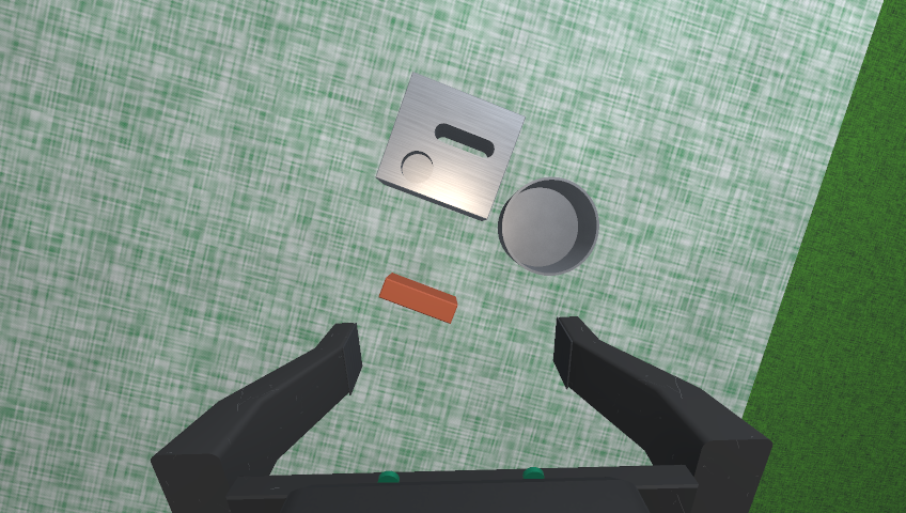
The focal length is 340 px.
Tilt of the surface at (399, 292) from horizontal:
0 deg
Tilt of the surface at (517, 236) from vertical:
90 deg
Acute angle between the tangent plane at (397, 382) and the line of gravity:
90 deg
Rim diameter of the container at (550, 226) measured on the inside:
7 centimetres
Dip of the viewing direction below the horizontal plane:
85 deg
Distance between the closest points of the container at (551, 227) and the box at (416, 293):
5 centimetres
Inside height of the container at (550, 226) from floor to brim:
3 centimetres
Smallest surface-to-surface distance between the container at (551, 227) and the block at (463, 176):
1 centimetre
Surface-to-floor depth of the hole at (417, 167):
1 centimetre
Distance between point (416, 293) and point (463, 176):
9 centimetres
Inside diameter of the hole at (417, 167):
2 centimetres
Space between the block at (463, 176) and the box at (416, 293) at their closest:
6 centimetres
